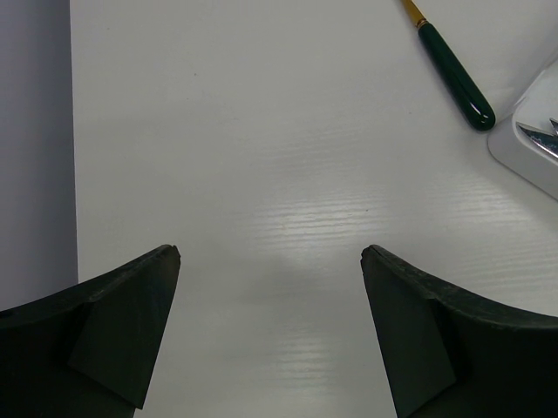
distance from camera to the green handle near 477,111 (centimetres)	22
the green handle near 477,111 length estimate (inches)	3
